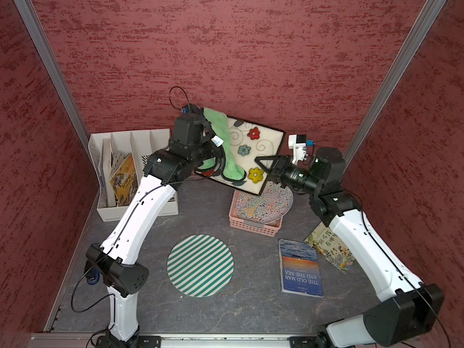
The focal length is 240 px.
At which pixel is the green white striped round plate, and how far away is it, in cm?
(199, 265), 92.9 cm
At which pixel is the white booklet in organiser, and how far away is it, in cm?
(106, 161), 94.8 cm
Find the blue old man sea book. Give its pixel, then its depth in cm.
(299, 260), 93.6 cm
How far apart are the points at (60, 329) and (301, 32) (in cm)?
123.1
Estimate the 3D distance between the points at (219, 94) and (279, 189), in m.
0.48
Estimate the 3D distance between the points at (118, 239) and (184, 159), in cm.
21.1
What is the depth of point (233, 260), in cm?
94.3
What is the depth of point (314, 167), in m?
0.57
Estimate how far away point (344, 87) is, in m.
0.91
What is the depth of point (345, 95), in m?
0.94
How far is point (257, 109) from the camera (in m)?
0.97
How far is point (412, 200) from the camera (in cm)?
80.4
